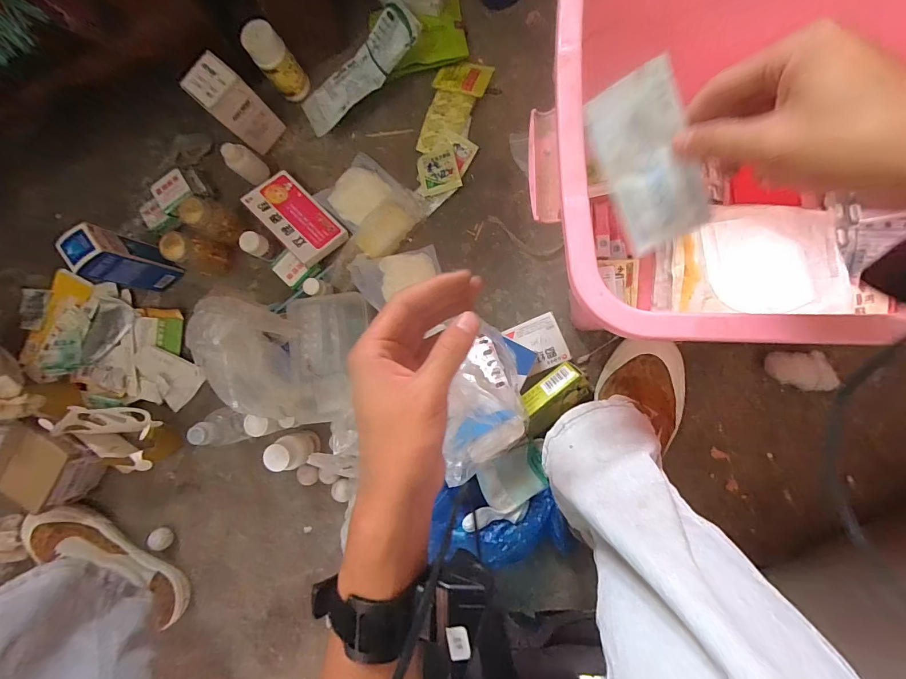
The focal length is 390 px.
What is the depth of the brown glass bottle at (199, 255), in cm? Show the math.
Opposite edges: (158, 242), (231, 263)
True size: about 11.1 cm
Apparent size = sqrt((231 - 158)^2 + (263 - 242)^2) = 76 px
Depth = focal length * true size / apparent size = 390 * 11.1 / 76 = 57.0 cm
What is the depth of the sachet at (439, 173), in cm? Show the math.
Opposite edges: (434, 151), (443, 193)
True size: about 6.3 cm
Apparent size = sqrt((443 - 434)^2 + (193 - 151)^2) = 43 px
Depth = focal length * true size / apparent size = 390 * 6.3 / 43 = 57.1 cm
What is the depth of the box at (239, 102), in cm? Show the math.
Opposite edges: (192, 66), (277, 141)
True size: about 16.1 cm
Apparent size = sqrt((277 - 192)^2 + (141 - 66)^2) = 113 px
Depth = focal length * true size / apparent size = 390 * 16.1 / 113 = 55.6 cm
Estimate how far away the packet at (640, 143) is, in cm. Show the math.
Opposite edges: (621, 78), (671, 242)
True size: about 11.9 cm
Apparent size = sqrt((671 - 621)^2 + (242 - 78)^2) = 171 px
Depth = focal length * true size / apparent size = 390 * 11.9 / 171 = 27.1 cm
